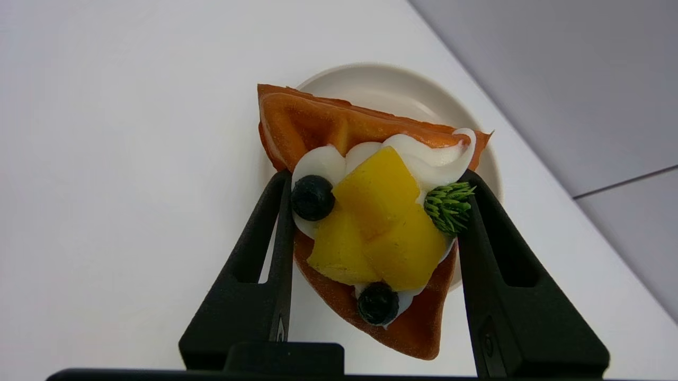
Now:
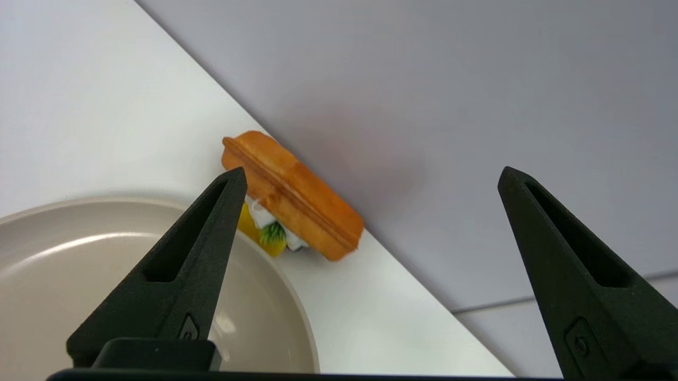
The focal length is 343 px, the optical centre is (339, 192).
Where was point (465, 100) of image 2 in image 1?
[606, 26]
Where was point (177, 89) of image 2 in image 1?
[370, 17]
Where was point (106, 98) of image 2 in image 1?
[331, 19]
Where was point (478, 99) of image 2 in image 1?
[617, 24]
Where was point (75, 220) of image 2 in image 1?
[338, 86]
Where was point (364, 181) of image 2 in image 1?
[502, 93]
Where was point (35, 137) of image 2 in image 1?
[298, 39]
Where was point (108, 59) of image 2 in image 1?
out of view
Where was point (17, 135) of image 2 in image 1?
[290, 37]
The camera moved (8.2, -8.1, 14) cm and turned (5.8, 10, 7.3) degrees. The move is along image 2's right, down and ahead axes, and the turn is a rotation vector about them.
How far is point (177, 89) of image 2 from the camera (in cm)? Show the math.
In image 1: (370, 17)
Lens distortion: small
Without the rotation = (370, 17) rotated by (-5.8, -10, -7.3) degrees = (291, 59)
Parallax in x = 291 - 177 = 114 px
Pixels from centre = 291 - 339 = -48 px
Depth = (focal length × move right - pixels from centre × move ahead) / parallax = (343 × 8.2 - (-48) × 14) / 114 = (2812.6 - (-672)) / 114 = 3484.6 / 114 = 30.6 cm
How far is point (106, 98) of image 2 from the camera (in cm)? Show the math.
In image 1: (331, 19)
Lens distortion: small
Without the rotation = (331, 19) rotated by (-5.8, -10, -7.3) degrees = (253, 63)
Parallax in x = 253 - 106 = 147 px
Pixels from centre = 253 - 339 = -86 px
Depth = (focal length × move right - pixels from centre × move ahead) / parallax = (343 × 8.2 - (-86) × 14) / 147 = (2812.6 - (-1204)) / 147 = 4016.6 / 147 = 27.3 cm
